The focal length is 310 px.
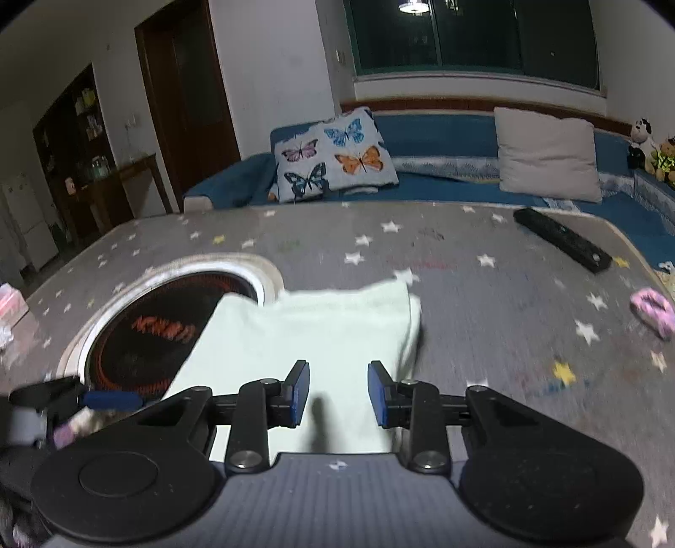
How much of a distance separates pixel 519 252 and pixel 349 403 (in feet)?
0.981

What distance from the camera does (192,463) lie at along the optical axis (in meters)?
0.050

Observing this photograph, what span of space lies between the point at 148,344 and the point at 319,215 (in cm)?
33.0

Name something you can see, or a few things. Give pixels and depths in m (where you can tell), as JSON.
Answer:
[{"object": "garment", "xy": [320, 328], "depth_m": 0.220}, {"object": "round cooktop", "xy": [160, 333], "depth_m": 0.316}, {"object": "tissue box", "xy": [11, 301]}, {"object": "black remote", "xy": [562, 240], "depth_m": 0.317}]

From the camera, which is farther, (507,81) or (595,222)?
(507,81)

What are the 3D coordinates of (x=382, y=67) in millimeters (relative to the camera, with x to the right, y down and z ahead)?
(361, -1838, 2075)

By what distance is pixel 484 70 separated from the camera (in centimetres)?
179.5

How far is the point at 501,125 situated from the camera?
51.80 inches

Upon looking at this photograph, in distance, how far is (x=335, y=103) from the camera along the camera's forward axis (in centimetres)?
180.1

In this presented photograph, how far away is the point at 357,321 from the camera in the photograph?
0.218m

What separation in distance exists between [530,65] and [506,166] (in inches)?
51.68

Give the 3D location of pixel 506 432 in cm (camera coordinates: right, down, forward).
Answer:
(4.0, 3.3, 6.0)

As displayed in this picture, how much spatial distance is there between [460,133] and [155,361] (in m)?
1.763

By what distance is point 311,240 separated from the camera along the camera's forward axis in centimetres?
43.1

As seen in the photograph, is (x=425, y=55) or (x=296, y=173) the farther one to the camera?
(x=425, y=55)

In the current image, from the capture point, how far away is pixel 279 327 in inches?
9.70

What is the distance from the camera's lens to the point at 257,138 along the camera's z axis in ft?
6.733

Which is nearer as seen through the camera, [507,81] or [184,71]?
[507,81]
